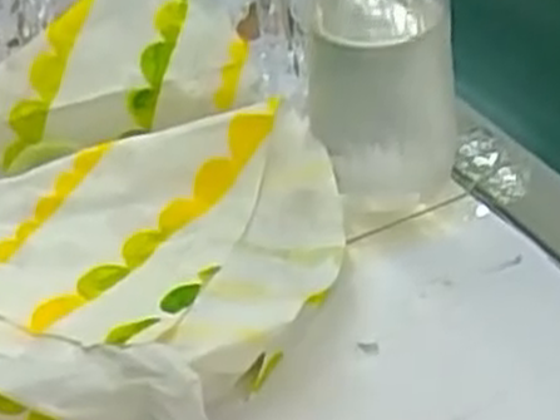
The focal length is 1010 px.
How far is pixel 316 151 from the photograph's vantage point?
18.13 inches

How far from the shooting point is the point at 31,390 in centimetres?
36.4

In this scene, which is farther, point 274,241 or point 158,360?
point 274,241

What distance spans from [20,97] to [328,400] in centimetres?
22.8

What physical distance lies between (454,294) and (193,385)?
0.456 ft

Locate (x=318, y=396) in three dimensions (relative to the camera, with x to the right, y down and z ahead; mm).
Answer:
(16, 74, 402)

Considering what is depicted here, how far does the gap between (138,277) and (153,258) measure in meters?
0.012

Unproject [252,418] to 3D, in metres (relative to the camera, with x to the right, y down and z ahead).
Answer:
(-0.011, 0.081, 0.399)

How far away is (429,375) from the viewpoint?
0.403 m

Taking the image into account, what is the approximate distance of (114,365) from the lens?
366 mm

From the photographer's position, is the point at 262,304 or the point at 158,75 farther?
the point at 158,75

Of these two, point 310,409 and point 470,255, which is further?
point 470,255

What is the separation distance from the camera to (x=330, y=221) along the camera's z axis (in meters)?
0.442

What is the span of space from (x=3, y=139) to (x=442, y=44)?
0.223m

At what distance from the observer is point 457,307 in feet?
1.417

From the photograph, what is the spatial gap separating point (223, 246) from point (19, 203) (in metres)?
0.097

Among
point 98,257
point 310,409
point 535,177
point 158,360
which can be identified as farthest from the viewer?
point 535,177

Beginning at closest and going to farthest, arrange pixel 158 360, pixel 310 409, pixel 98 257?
pixel 158 360
pixel 310 409
pixel 98 257

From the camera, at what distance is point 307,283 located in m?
0.407

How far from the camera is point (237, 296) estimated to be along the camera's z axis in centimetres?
39.9

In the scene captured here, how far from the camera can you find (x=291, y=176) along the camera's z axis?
45.8cm

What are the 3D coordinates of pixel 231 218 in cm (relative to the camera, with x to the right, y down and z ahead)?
(-2.2, 0.4, 45.4)

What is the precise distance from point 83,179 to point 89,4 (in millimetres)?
102
